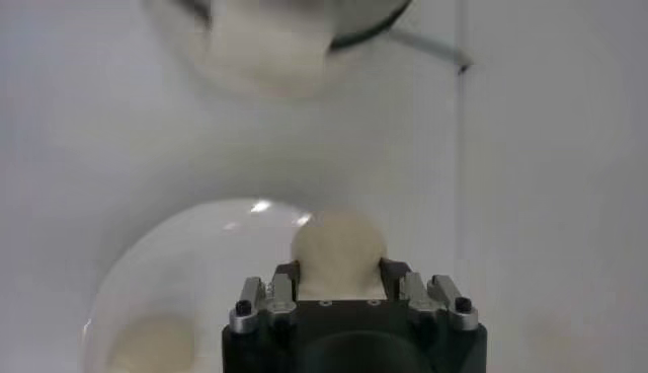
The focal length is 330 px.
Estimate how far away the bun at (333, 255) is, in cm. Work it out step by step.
True span: about 6.7 cm
Opposite edges: (292, 255), (386, 255)
Apparent span = 386 - 292 = 94 px
Distance = focal length * true span / apparent span = 330 * 6.7 / 94 = 23.5 cm
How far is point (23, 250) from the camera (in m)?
0.335
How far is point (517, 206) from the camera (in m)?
0.414
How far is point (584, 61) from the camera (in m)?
0.352
